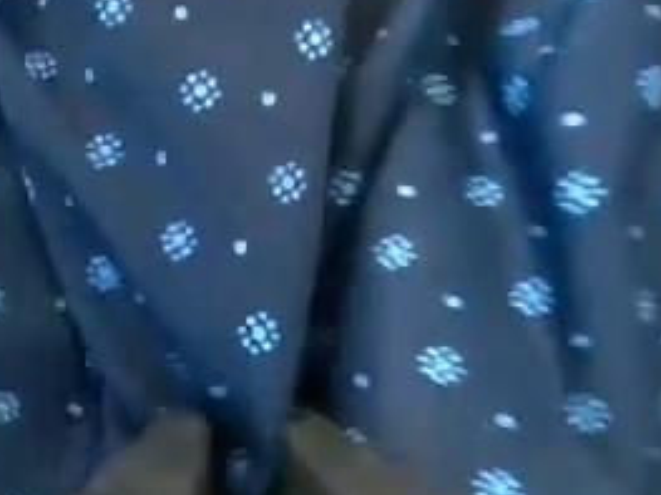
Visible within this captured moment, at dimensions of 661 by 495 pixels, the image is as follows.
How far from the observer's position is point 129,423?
0.107m

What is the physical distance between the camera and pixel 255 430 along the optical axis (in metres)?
0.103

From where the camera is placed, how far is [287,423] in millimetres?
96

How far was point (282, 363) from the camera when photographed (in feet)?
0.341
